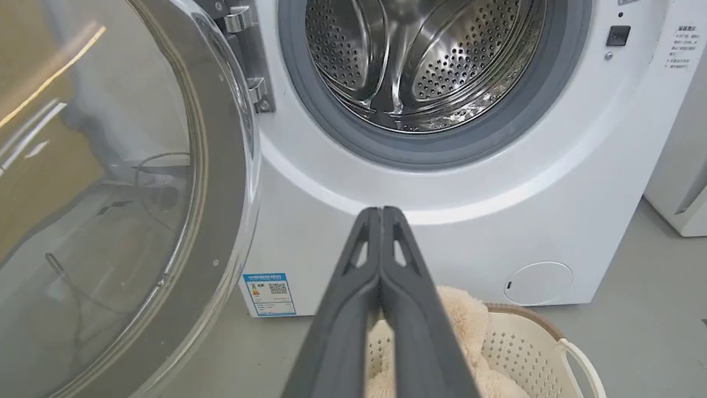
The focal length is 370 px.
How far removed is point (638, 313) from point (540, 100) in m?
0.484

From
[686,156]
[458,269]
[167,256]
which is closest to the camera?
[167,256]

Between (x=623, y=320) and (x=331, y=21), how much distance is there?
0.793 m

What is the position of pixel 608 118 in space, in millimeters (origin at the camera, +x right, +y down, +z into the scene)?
(313, -100, 427)

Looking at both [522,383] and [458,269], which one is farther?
[458,269]

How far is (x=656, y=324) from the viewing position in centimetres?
60.5

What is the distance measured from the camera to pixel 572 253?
0.548m

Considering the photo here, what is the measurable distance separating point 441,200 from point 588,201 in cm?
20.7

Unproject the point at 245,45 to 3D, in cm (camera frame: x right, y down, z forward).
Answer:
(-11.7, -16.4, 40.5)

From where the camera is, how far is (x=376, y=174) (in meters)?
0.503

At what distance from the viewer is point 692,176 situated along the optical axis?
0.702m

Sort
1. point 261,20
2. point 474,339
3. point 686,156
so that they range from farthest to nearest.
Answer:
1. point 686,156
2. point 474,339
3. point 261,20

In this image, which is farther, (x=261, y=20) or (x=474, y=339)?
(x=474, y=339)

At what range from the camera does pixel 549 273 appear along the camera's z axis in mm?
577

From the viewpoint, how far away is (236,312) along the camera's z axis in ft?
2.390

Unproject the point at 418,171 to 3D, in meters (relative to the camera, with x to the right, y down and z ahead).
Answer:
(0.086, -0.036, 0.498)

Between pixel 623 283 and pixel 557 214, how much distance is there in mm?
334

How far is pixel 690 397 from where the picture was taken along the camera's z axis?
0.500m

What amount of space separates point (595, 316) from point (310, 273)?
51.6 cm

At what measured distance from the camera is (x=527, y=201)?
493mm

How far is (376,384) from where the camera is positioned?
0.454 metres

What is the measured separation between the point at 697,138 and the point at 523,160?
53.0 centimetres

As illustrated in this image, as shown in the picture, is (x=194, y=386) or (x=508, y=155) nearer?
(x=508, y=155)
